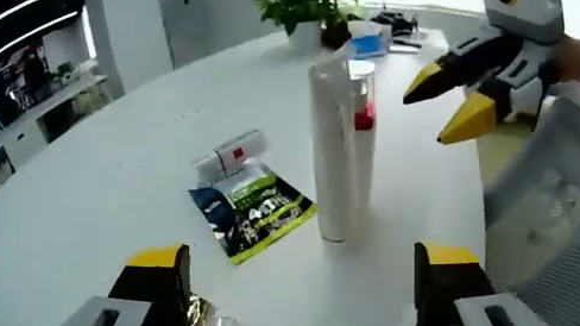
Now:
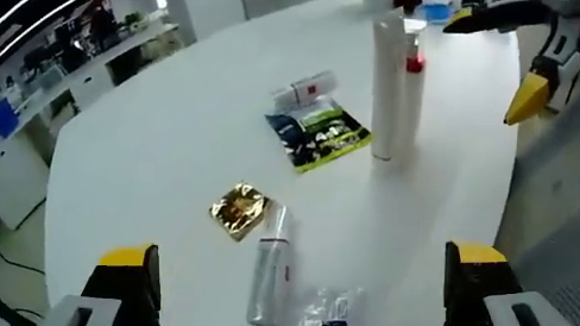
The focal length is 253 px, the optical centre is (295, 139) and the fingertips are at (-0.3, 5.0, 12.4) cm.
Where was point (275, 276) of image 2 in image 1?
out of view
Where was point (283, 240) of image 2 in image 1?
out of view
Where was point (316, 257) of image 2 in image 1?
out of view
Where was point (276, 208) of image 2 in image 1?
[215, 318]
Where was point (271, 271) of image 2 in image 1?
out of view
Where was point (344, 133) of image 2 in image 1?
[282, 206]
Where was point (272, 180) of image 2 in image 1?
[206, 275]
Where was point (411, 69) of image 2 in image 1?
[361, 126]
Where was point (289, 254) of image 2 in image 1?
out of view
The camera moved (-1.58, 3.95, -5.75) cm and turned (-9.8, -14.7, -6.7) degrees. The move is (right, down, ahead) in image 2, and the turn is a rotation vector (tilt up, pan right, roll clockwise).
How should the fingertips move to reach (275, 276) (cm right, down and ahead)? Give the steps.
In image 1: out of view, so can't triangulate
Estimated depth ≈ 19.0 cm
Right of the camera ≈ -1.7 cm
Down from the camera ≈ 11.5 cm
From the fingertips = (right, down, depth) − fingertips = (-1.7, 11.5, 19.0) − (-0.3, 5.0, 12.4) = (-1.4, 6.5, 6.6) cm
Between the fingers? no
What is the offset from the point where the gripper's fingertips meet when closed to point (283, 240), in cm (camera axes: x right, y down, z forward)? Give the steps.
In image 1: out of view, so can't triangulate
Estimated depth ≈ 21.8 cm
Right of the camera ≈ -1.1 cm
Down from the camera ≈ 9.2 cm
From the fingertips = (right, down, depth) − fingertips = (-1.1, 9.2, 21.8) − (-0.3, 5.0, 12.4) = (-0.8, 4.2, 9.4) cm
Between the fingers? no
